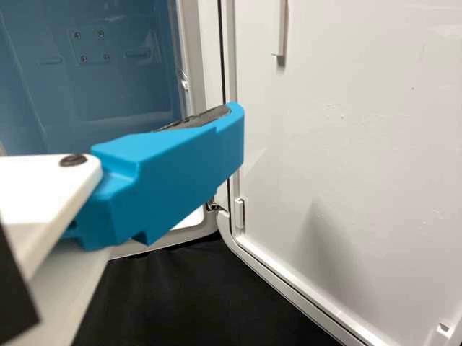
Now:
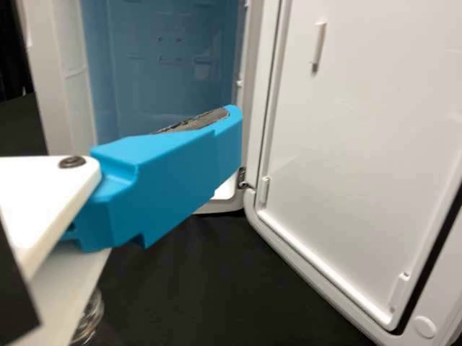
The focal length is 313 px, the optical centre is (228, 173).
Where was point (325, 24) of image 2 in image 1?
[287, 1]
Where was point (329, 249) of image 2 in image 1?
[334, 287]
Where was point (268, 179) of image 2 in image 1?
[242, 201]
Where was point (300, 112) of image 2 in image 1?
[270, 119]
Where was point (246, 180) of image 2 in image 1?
[216, 202]
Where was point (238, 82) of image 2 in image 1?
[183, 83]
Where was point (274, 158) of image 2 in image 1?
[246, 176]
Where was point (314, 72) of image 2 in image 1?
[281, 66]
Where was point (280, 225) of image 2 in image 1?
[266, 253]
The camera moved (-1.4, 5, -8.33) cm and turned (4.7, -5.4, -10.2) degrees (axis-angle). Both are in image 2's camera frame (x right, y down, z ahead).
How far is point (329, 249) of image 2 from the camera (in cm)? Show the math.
Same point in image 1: (334, 287)
Lens distortion: small
Without the rotation = (334, 287) rotated by (-4.7, 5.4, 10.2) degrees = (346, 343)
Parallax in y = 343 - 249 = 94 px
Pixels from centre = 343 - 173 = 170 px
Depth = (focal length × move down - pixels from centre × move ahead) / parallax = (313 × 5 - 170 × (-8.33)) / 94 = (1565 - (-1416.1)) / 94 = 2981.1 / 94 = 31.7 cm
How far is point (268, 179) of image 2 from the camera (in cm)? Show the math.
Same point in image 1: (242, 201)
Lens distortion: small
Without the rotation = (242, 201) rotated by (-4.7, 5.4, 10.2) degrees = (264, 232)
Parallax in y = 232 - 179 = 53 px
Pixels from centre = 232 - 173 = 59 px
Depth = (focal length × move down - pixels from centre × move ahead) / parallax = (313 × 5 - 59 × (-8.33)) / 53 = (1565 - (-491.47)) / 53 = 2056.47 / 53 = 38.8 cm
